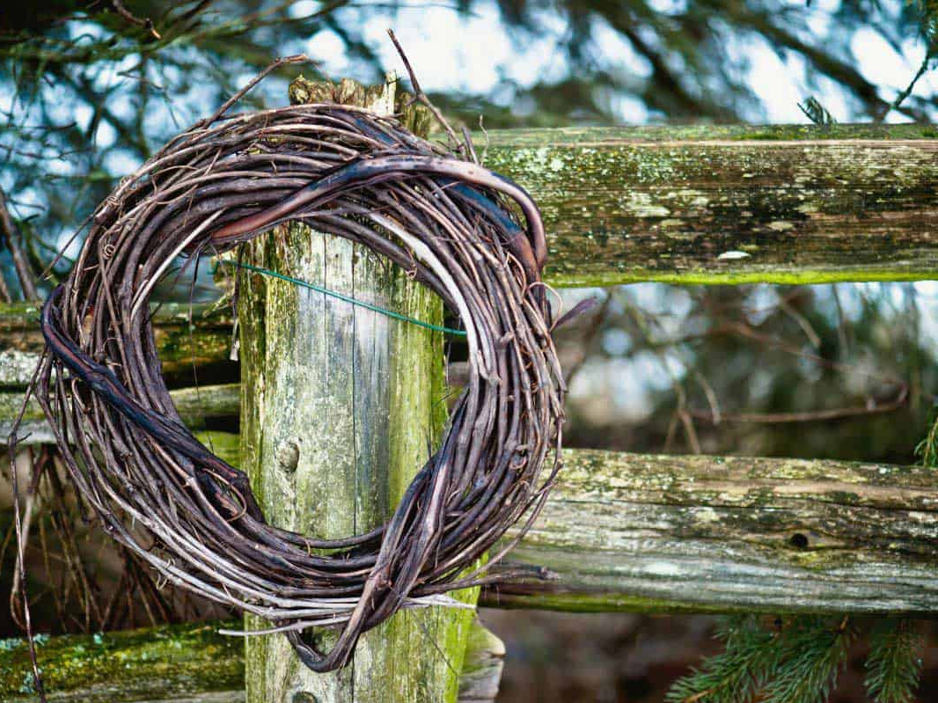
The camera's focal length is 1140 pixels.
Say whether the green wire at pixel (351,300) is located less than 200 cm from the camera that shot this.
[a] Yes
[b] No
[a]
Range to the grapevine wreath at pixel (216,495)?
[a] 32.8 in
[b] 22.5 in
[a]
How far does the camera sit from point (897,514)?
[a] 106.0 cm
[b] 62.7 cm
[a]
